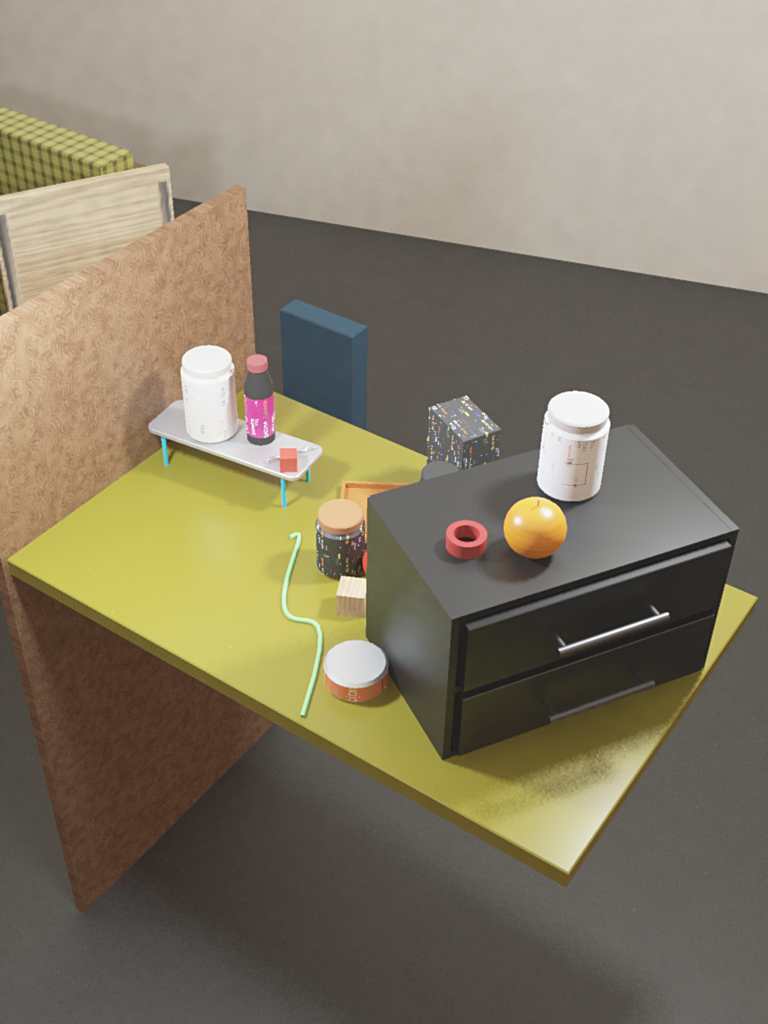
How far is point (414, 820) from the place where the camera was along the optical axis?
103.54 inches

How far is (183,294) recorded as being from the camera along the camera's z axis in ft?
6.544

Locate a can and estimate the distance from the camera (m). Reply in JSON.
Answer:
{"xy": [356, 671], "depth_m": 1.679}

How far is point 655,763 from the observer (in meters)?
2.752

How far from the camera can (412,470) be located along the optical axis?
81.21 inches

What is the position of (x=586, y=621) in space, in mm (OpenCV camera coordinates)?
(242, 131, 1546)

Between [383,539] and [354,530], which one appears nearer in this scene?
[383,539]

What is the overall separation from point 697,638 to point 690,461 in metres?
1.970

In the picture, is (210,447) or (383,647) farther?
(210,447)

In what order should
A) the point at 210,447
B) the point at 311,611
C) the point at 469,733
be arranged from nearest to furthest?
the point at 469,733 < the point at 311,611 < the point at 210,447

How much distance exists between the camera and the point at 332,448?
82.84 inches

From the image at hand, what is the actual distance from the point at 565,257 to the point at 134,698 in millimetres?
2644

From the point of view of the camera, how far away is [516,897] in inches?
98.23

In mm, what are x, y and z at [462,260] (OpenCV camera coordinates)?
(268, -858, 4413)

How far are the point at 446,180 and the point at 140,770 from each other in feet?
8.556

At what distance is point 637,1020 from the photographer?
230.5 centimetres

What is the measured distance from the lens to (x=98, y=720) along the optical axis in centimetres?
224.5

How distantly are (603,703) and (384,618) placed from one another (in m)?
0.299
